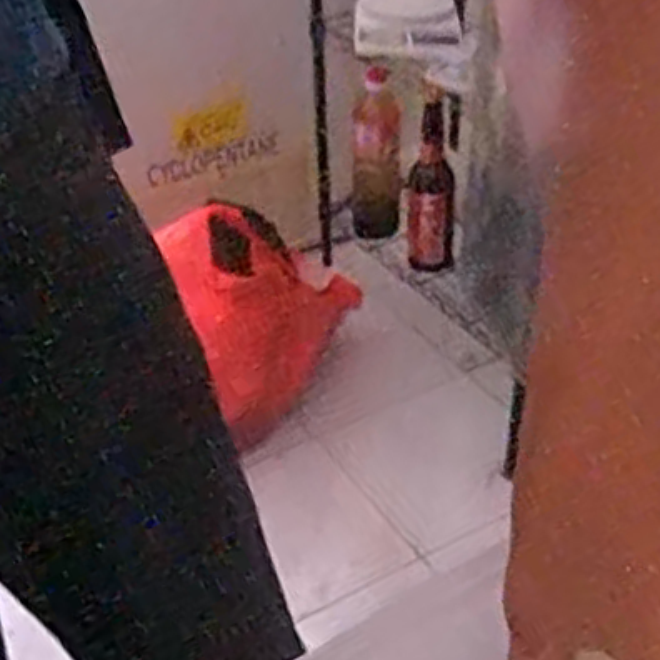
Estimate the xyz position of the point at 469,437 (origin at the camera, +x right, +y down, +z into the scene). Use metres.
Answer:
(0.210, 0.163, 1.530)

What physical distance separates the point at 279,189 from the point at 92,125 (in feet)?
4.03

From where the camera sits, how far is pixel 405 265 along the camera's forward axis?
159.8 cm

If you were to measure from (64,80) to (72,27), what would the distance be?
0.03 meters

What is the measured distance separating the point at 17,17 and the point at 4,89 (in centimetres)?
3.6

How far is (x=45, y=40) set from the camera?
0.54 m

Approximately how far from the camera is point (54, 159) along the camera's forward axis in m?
0.56

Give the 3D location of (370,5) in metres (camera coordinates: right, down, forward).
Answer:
(0.059, -0.455, 1.487)

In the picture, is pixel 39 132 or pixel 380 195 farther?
pixel 380 195

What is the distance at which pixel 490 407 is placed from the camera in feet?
5.06

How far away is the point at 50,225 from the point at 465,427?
41.64 inches

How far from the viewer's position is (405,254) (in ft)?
5.21

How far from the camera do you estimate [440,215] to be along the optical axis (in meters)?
1.52

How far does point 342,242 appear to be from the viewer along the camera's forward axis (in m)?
1.66

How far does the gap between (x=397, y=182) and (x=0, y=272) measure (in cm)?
105.9

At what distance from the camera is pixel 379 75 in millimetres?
1492

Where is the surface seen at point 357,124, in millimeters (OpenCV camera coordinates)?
(42, -306, 1561)

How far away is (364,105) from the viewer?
60.85 inches

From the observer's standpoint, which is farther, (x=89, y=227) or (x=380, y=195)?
(x=380, y=195)

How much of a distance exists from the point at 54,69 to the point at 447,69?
92.8 centimetres
